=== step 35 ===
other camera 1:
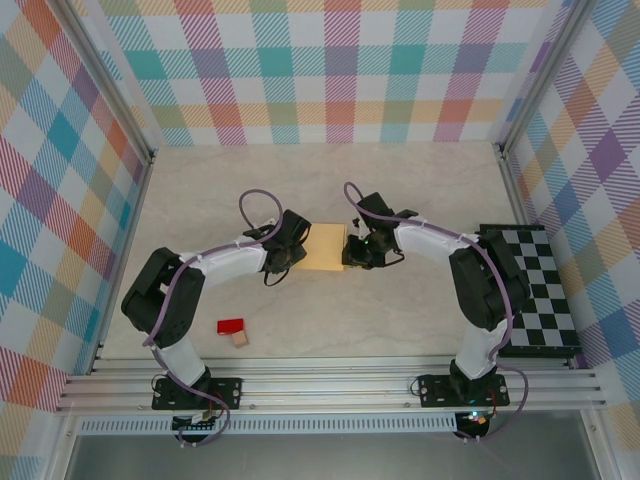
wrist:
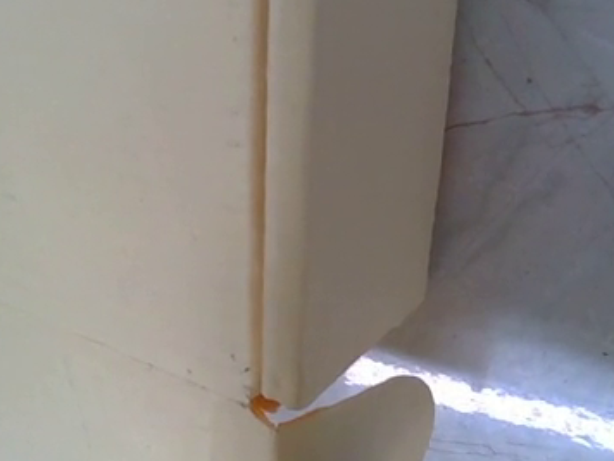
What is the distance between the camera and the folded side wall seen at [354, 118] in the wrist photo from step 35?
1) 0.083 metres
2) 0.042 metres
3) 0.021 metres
1
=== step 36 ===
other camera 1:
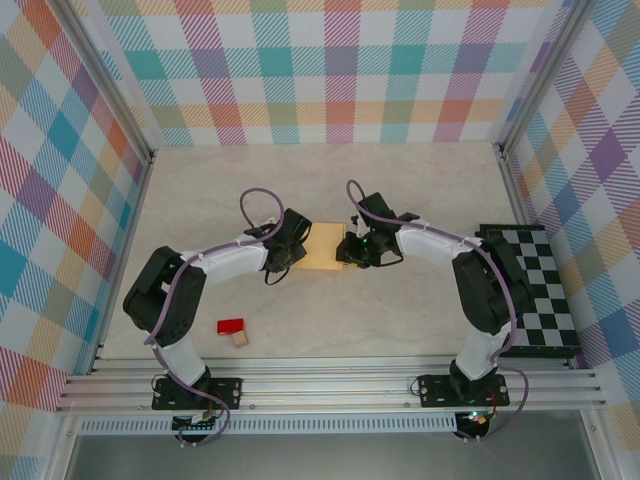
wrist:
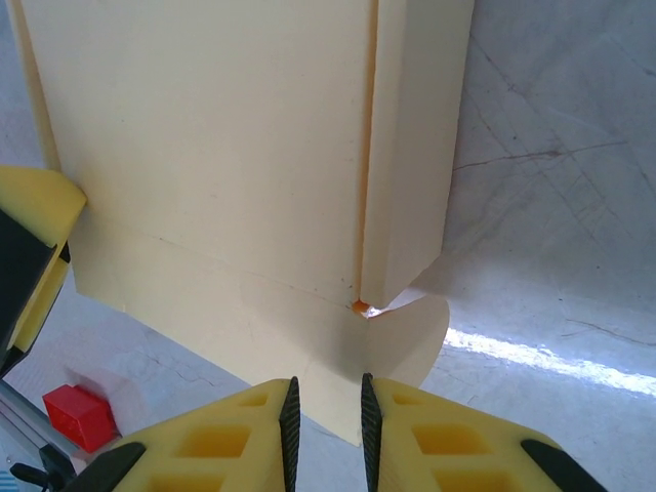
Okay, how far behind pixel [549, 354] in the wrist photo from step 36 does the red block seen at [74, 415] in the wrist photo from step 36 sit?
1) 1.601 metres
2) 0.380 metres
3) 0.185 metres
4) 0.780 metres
3
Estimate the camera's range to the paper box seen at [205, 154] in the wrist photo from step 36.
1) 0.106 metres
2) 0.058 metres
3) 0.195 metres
1
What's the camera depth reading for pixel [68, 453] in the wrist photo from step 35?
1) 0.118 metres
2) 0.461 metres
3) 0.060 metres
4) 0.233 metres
1
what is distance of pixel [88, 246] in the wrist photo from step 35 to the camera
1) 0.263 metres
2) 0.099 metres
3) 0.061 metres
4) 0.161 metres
2
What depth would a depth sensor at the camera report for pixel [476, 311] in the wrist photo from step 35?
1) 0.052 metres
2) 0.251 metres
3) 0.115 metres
3
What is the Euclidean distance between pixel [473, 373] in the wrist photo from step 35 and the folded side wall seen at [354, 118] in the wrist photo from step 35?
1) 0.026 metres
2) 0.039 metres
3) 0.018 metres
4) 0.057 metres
4
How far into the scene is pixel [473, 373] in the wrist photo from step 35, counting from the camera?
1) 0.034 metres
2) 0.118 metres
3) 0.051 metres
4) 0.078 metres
2
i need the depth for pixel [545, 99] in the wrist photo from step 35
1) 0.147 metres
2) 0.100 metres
2
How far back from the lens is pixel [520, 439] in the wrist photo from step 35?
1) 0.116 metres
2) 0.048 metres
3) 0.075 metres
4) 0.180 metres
1
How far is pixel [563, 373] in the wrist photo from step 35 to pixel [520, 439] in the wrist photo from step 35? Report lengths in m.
0.016 metres
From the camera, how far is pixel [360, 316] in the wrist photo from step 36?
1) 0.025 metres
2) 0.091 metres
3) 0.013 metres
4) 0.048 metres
2
